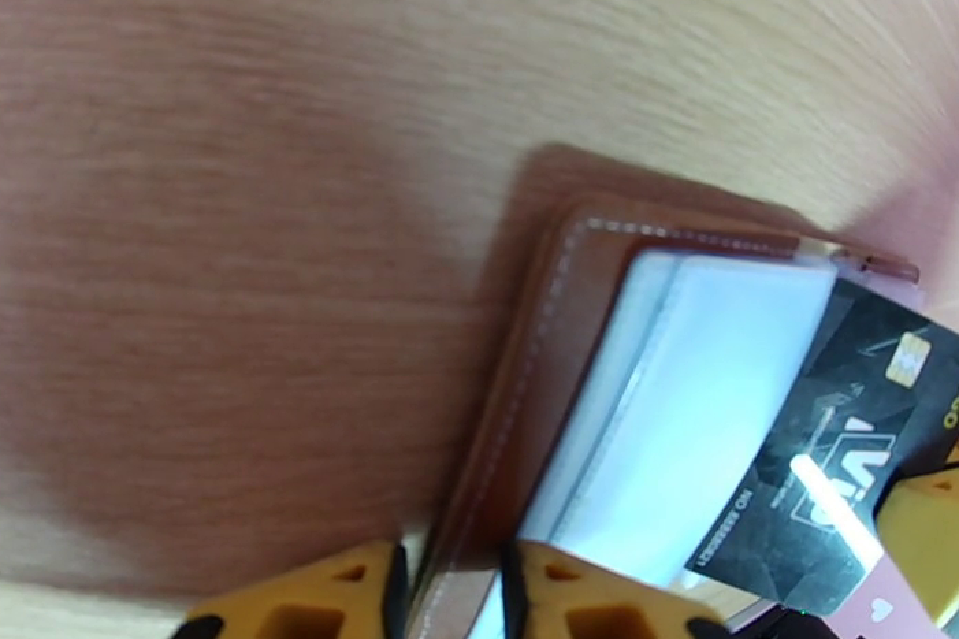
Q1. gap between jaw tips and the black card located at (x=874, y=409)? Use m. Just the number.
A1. 0.097

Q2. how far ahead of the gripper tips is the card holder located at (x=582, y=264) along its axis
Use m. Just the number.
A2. 0.007

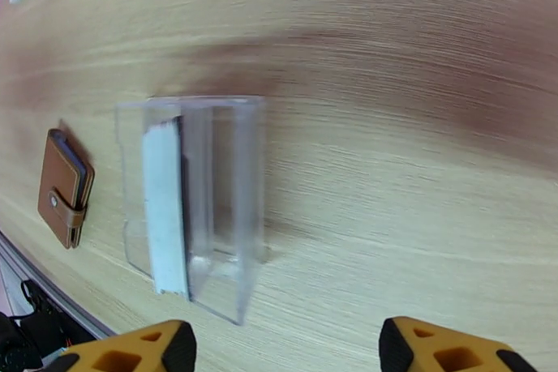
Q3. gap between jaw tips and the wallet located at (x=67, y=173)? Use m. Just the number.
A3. 0.263

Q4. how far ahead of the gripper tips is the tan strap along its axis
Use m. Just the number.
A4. 0.161

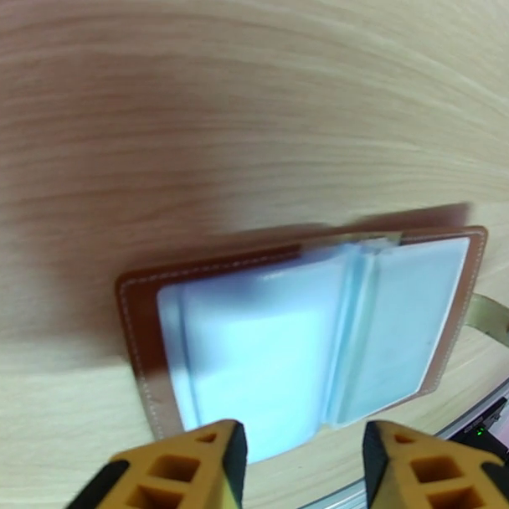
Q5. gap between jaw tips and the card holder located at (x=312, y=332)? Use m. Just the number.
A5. 0.038

